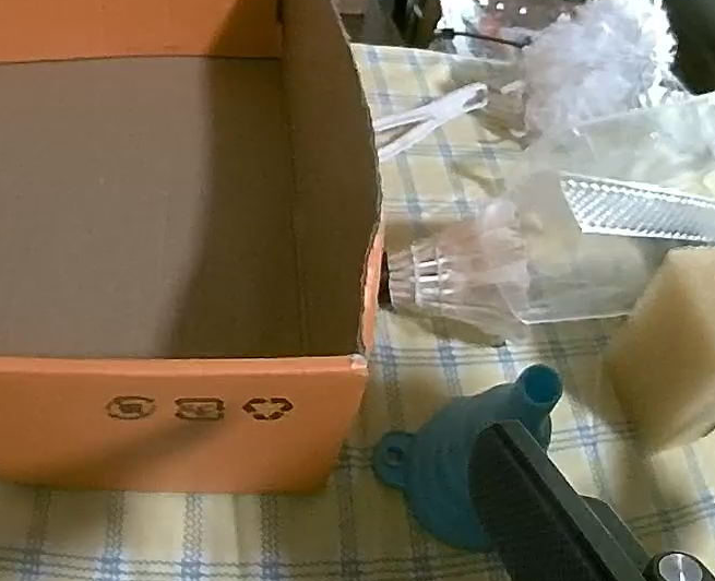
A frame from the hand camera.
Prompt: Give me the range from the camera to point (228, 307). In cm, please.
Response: About 29.9cm from the camera.

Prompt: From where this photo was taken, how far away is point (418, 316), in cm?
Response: Maybe 32.7cm.

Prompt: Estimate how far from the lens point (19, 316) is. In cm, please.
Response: Estimated at 27.5cm.

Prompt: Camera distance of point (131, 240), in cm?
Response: The depth is 31.2cm.

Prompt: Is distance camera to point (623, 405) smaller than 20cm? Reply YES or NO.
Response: NO

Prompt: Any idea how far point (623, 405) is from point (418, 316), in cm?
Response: Roughly 11.4cm in a straight line.

